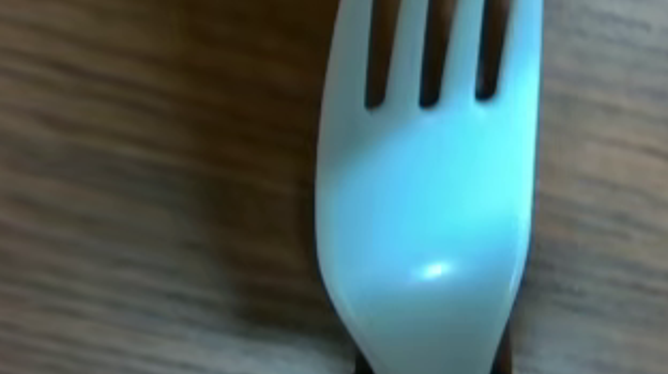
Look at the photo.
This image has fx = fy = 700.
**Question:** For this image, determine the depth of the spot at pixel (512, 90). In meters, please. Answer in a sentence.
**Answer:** The distance between the lens and the spot at pixel (512, 90) is 0.075 m.

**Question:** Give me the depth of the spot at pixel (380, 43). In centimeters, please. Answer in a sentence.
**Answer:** The spot at pixel (380, 43) is at a depth of 7.6 cm.

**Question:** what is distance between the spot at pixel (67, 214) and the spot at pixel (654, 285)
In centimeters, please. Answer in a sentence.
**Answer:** Going straight from the spot at pixel (67, 214) to the spot at pixel (654, 285) covers 7.4 cm.

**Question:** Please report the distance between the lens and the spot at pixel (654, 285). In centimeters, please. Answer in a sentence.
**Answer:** From the viewpoint of this photo, the spot at pixel (654, 285) is 8.5 cm away.

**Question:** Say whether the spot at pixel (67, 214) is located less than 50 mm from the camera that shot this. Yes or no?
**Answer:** no

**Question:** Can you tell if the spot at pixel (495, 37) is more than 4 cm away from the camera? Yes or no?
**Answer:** yes

